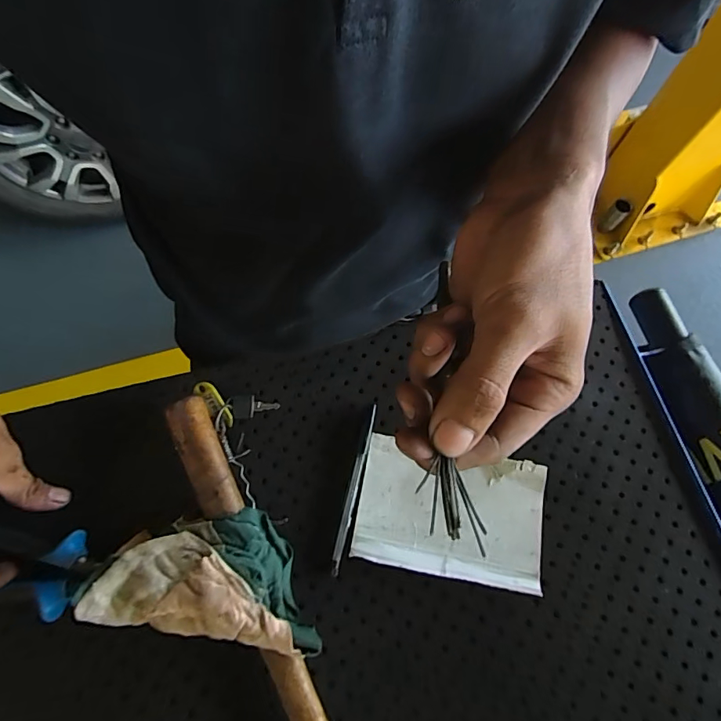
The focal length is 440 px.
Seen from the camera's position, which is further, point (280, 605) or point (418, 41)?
point (280, 605)

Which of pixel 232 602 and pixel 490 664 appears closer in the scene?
pixel 232 602

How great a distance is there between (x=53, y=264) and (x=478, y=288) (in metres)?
1.65

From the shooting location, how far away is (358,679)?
35.0 cm

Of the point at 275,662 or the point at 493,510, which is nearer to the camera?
the point at 275,662

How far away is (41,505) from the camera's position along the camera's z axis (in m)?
0.36

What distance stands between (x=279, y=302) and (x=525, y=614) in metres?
0.30

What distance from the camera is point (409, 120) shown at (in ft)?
0.73

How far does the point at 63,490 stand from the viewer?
379mm

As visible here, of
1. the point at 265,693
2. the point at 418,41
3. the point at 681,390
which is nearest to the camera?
the point at 418,41

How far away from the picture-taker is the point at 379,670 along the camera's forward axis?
1.149 ft

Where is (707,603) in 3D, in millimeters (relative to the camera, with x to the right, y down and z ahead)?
(270, 187, 353)

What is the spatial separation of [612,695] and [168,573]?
1.073ft

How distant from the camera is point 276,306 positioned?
0.34 metres

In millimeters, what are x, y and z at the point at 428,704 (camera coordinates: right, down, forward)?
(50, 250, 342)

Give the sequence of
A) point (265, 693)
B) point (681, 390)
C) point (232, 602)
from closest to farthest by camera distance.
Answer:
point (232, 602)
point (265, 693)
point (681, 390)

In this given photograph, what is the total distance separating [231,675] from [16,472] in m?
0.22

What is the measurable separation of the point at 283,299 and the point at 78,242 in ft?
5.05

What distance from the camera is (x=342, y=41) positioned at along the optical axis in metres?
0.17

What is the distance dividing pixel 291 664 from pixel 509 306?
0.30 meters

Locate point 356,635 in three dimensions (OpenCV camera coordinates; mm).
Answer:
(-2, 210, 356)

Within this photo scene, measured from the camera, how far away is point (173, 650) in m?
0.35

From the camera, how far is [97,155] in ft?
4.33
